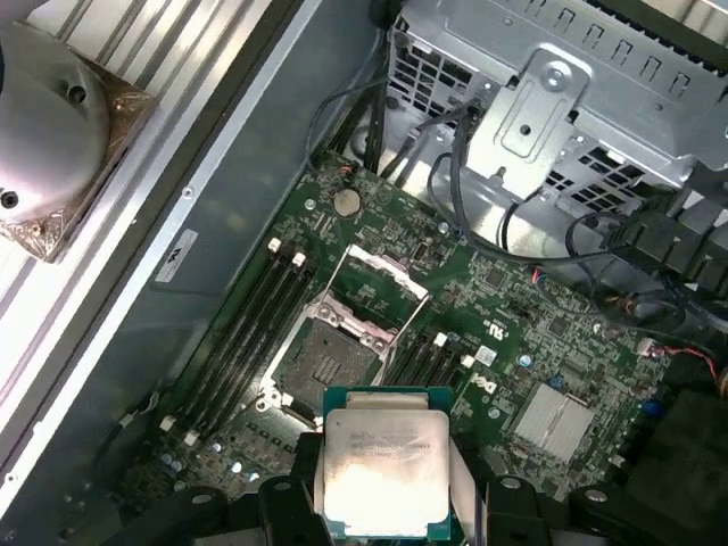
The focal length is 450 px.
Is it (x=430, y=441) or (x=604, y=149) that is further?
(x=604, y=149)

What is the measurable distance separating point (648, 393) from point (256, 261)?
0.990 feet

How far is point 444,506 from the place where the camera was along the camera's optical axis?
0.501 feet

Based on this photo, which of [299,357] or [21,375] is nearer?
[299,357]

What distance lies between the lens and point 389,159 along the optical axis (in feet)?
1.173

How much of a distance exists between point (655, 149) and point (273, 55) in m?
0.217

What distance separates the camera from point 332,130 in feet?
1.139

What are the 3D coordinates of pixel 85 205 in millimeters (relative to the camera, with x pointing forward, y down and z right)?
(360, -59, -222)

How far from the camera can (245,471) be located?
12.84 inches

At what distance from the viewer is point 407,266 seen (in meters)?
0.335

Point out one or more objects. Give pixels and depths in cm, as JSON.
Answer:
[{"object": "motherboard", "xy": [501, 286], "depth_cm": 33.3}]

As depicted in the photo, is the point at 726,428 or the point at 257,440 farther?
the point at 257,440

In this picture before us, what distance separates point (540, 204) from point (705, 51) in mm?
131

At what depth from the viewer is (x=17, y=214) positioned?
0.342m

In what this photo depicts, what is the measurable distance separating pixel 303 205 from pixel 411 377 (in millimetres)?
149

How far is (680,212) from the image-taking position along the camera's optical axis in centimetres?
26.0

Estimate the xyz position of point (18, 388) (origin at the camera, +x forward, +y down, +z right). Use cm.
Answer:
(35.9, 8.9, -27.5)

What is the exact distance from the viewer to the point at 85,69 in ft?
1.138
